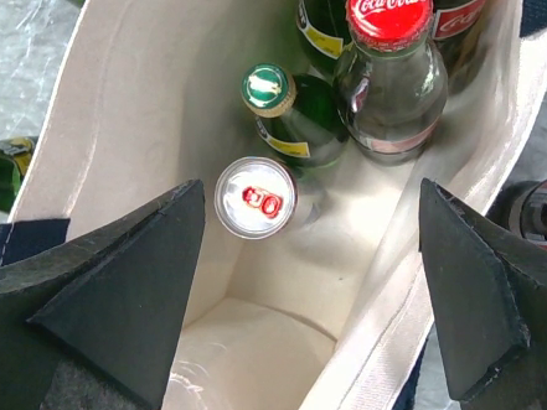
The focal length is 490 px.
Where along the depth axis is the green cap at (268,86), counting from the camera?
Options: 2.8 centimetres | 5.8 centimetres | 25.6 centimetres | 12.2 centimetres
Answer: 25.6 centimetres
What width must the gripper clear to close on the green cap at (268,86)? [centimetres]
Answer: 2.8 centimetres
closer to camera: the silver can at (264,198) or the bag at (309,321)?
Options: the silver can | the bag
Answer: the silver can
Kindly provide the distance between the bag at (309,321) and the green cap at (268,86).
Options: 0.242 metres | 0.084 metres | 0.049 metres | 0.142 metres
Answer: 0.242 metres
